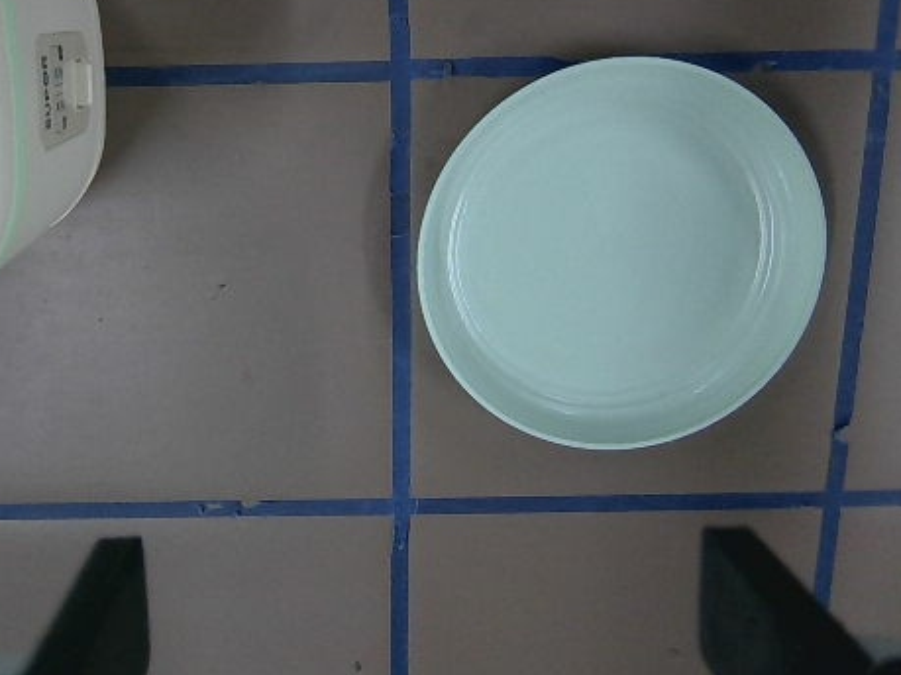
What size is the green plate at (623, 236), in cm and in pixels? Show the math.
True size ≈ 20.2 cm
Opposite edges: (419, 253), (825, 253)
Apparent size = 825 − 419 = 406 px
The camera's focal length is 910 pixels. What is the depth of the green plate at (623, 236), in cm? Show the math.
Depth = focal length × true size / apparent size = 910 × 20.2 / 406 = 45.3 cm
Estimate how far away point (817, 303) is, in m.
0.47
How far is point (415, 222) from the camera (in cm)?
46.7
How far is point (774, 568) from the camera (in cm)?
13.0
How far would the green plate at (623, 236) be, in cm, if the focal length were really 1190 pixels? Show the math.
Depth = focal length × true size / apparent size = 1190 × 20.2 / 406 = 59.2 cm
